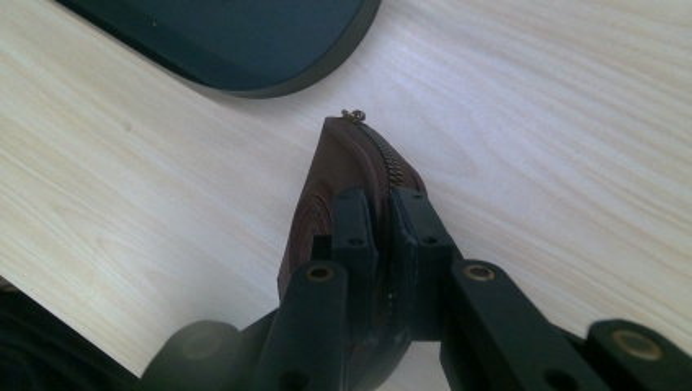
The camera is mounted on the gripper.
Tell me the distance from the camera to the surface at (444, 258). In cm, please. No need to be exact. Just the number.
8
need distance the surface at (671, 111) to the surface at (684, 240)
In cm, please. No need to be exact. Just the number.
7
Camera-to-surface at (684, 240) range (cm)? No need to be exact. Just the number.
18
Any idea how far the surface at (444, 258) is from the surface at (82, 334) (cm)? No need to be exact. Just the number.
29
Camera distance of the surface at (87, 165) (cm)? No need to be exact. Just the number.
24
